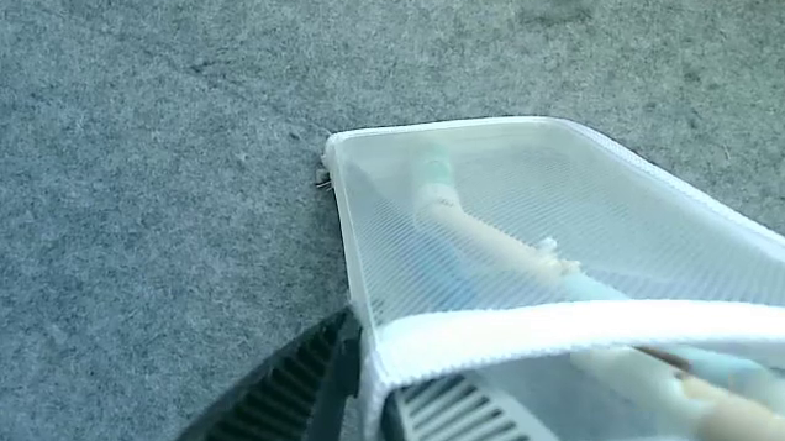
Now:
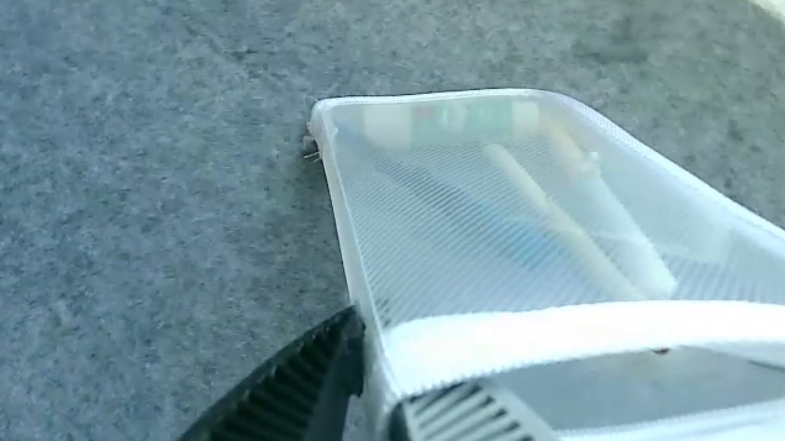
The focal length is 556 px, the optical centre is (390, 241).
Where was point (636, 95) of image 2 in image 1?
[587, 52]
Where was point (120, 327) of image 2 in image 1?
[115, 343]
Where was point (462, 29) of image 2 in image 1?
[407, 13]
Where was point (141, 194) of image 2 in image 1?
[120, 212]
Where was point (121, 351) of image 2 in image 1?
[119, 366]
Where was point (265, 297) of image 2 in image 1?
[252, 295]
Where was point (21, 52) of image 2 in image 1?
out of view
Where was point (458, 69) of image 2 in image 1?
[410, 51]
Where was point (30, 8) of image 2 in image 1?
out of view
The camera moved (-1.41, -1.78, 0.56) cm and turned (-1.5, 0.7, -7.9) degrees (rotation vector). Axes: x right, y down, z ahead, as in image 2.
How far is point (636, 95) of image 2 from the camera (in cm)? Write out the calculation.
Match in image 1: (587, 52)
Lens distortion: small
Without the rotation = (587, 52) rotated by (1.5, -0.7, 7.9) degrees = (606, 65)
Shift in x = 606 − 636 = -30 px
Pixels from centre = 606 − 390 = 216 px
Depth = (focal length × move right − pixels from centre × move ahead) ÷ shift = (556 × (-1.41) − 216 × 0.56) ÷ (-30) = (-783.96 − 120.96) ÷ (-30) = -904.92 ÷ (-30) = 30.2 cm
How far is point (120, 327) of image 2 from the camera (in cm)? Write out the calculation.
Match in image 1: (115, 343)
Lens distortion: small
Without the rotation = (115, 343) rotated by (1.5, -0.7, 7.9) degrees = (97, 289)
Shift in y = 289 − 327 = -38 px
Pixels from centre = 289 − 241 = 48 px
Depth = (focal length × move down − pixels from centre × move ahead) ÷ shift = (556 × (-1.78) − 48 × 0.56) ÷ (-38) = (-989.68 − 26.88) ÷ (-38) = -1016.56 ÷ (-38) = 26.8 cm
